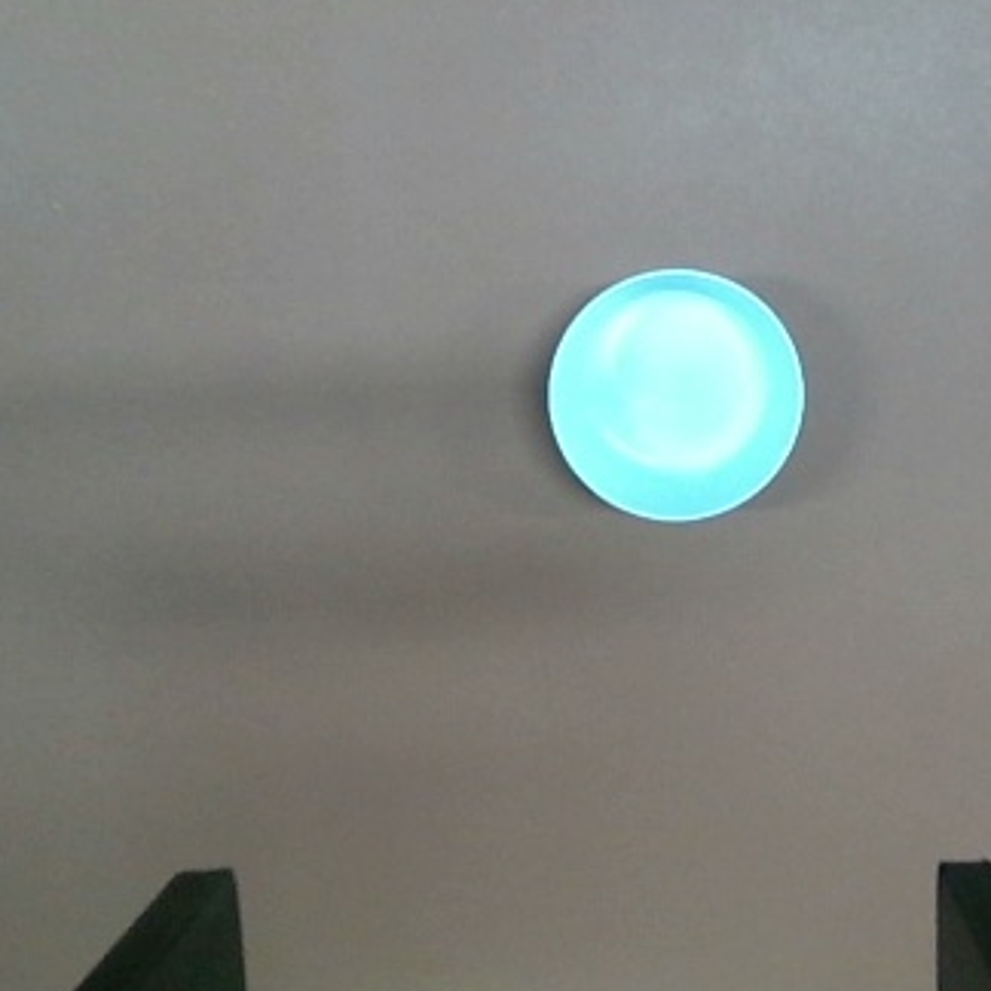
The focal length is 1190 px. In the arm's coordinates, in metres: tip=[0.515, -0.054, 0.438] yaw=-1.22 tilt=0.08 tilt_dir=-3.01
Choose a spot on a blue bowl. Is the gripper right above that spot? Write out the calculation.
Blue bowl: pixel (677, 374)
Where the gripper would land: (653, 406)
Offset right in the picture ≈ 0.012 m
Offset up in the picture ≈ 0.016 m
Picture right, in the arm's axes = (cos(yaw), sin(yaw)) = (cos(-1.22), sin(-1.22)) = (0.344, -0.939)
Picture up, in the arm's axes = (-sin(yaw), cos(yaw)) = (0.939, 0.344)
Move = offset right × picture right + offset up × picture up = 0.012 × (0.344, -0.939) + 0.016 × (0.939, 0.344) = (0.019, -0.006) m
Target = tip + move = (0.515, -0.054) + (0.019, -0.006) = (0.534, -0.060) m
Distance to move = √(0.019² + (-0.006)²) = 0.01992 m
Lined up (within 0.02 m)? 0.01992 < 0.02, so yes
